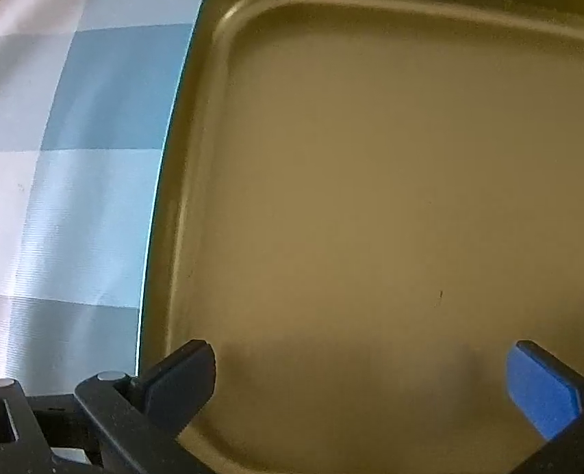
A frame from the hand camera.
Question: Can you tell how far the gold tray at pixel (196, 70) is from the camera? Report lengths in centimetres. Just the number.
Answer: 18.9

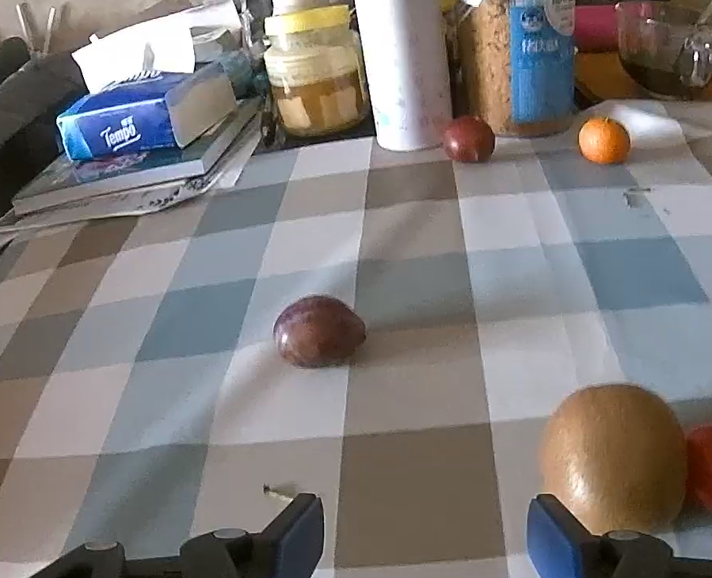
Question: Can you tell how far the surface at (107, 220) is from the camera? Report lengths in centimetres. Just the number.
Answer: 48.3

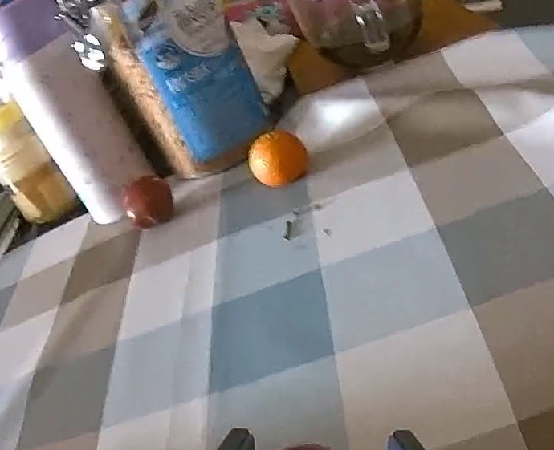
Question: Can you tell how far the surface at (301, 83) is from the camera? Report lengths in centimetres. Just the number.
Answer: 49.5

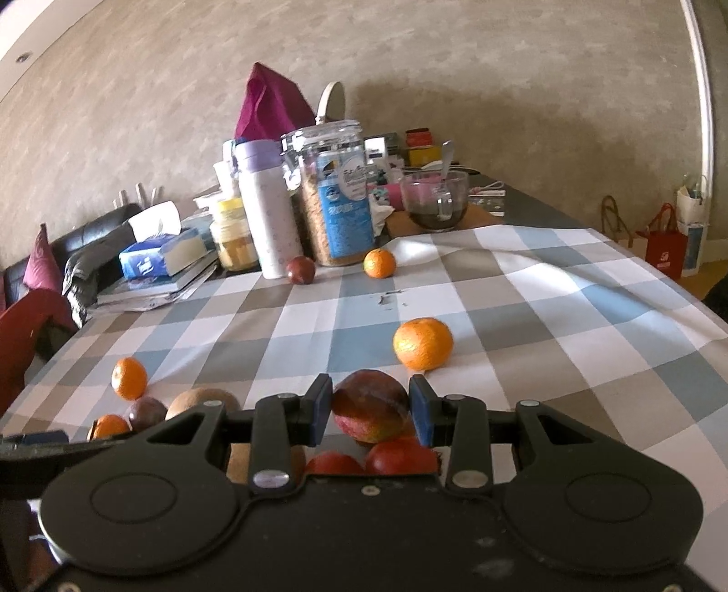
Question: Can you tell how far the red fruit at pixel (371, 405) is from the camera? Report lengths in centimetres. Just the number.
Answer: 13.0

